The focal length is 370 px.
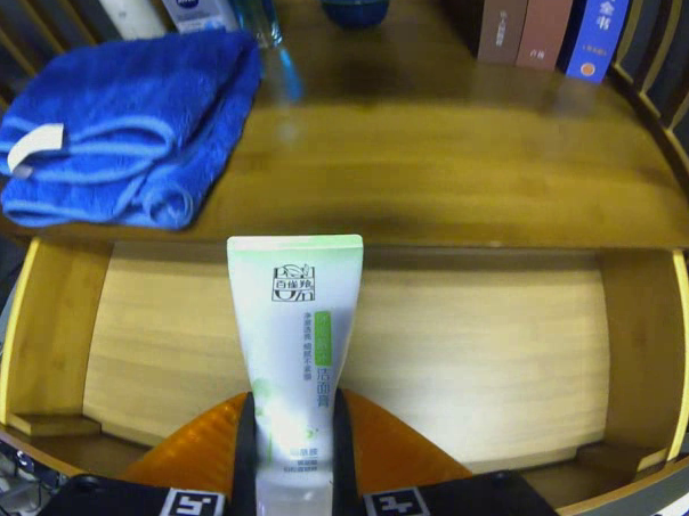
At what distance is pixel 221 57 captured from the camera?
203 mm

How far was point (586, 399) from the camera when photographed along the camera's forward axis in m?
0.260

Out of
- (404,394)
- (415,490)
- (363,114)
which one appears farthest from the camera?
(404,394)

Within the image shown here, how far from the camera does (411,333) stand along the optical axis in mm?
293

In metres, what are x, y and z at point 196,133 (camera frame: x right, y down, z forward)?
(-0.090, -0.089, 0.207)

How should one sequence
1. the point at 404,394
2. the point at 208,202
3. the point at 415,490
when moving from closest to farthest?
the point at 415,490 → the point at 208,202 → the point at 404,394

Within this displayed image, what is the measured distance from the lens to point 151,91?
0.610 feet

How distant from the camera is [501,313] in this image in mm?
292

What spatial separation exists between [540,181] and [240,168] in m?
0.193

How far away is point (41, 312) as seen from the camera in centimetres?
24.0

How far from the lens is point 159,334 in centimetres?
30.6

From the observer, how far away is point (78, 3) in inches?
8.62

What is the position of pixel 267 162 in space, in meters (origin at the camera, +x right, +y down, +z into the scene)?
(-0.049, -0.071, 0.230)

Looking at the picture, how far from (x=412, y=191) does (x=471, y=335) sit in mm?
154

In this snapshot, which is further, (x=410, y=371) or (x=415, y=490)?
(x=410, y=371)

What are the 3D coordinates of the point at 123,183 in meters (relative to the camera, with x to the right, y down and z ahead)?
(-0.130, -0.050, 0.190)

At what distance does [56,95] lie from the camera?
7.30 inches

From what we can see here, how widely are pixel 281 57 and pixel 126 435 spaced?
43.4 centimetres

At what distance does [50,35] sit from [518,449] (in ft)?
1.996

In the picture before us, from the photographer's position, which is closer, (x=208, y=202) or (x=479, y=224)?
(x=479, y=224)

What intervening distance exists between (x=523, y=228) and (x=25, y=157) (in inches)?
12.44

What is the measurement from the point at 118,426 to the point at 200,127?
0.322 metres

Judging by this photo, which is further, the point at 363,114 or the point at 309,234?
the point at 363,114
